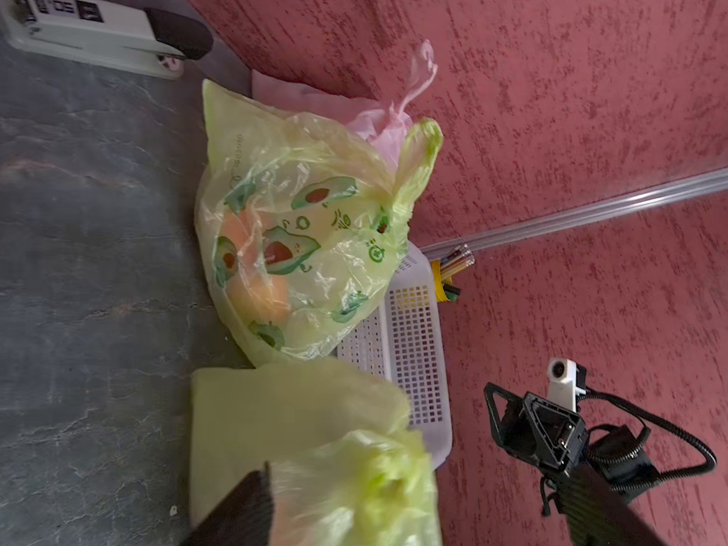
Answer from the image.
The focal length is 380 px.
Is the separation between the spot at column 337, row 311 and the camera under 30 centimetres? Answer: No
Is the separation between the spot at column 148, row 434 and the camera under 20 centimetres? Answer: No
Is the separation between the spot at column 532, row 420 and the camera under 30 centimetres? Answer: No
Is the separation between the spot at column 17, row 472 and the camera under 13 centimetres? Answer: No
